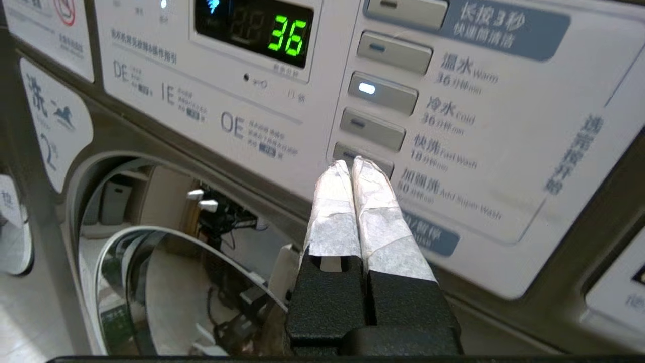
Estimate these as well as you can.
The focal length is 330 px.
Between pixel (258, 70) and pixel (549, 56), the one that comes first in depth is pixel (549, 56).
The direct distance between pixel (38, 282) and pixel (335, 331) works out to 80.8 centimeters.
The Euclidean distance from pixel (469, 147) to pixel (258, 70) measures 10.3 centimeters.
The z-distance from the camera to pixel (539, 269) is 12.8 centimeters.
